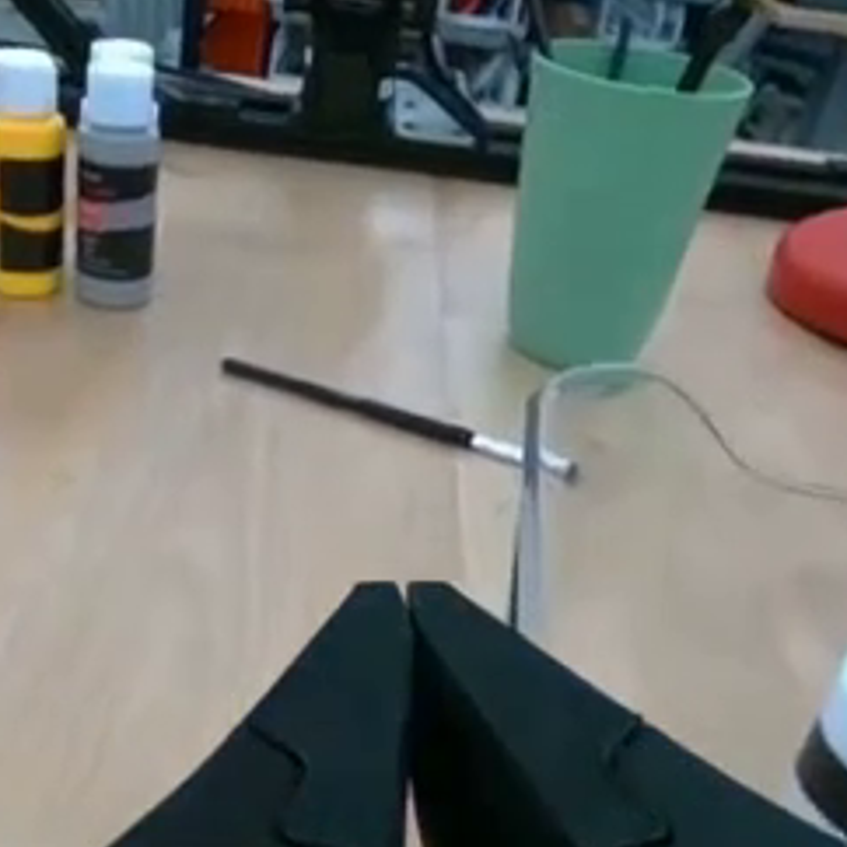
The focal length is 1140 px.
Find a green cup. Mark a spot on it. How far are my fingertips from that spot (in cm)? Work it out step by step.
Where the fingertips would meet: pixel (398, 630), depth ≈ 10.9 cm
Green cup: pixel (635, 197), depth ≈ 44.1 cm
Ahead = object depth - fingertip depth = 44.1 - 10.9 = 33.2 cm
Right of the fingertips ≈ 12.4 cm
Down from the fingertips ≈ -11.1 cm
Distance = √(ahead² + right² + down²) = √(33.2² + 12.4² + (-11.1)²) = 37.1 cm
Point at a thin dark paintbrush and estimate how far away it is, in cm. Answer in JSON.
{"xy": [355, 400], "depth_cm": 43.9}
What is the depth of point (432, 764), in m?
0.090
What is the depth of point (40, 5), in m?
0.674
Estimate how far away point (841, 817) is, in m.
0.207
